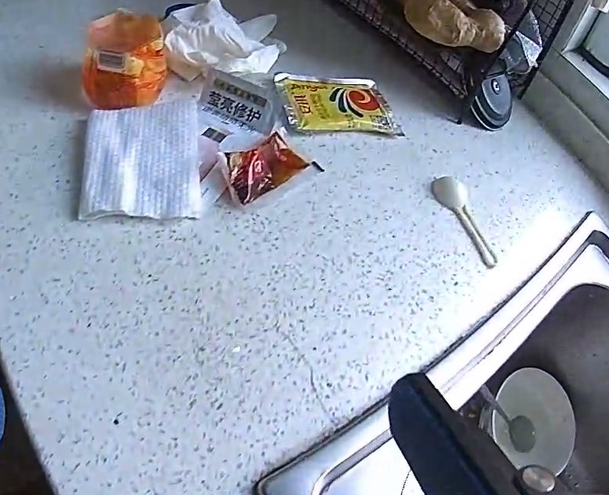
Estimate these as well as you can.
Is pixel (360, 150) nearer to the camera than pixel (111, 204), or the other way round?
pixel (111, 204)
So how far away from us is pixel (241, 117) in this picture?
approximately 344 millimetres
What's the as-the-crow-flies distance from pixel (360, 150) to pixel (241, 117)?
approximately 95 millimetres
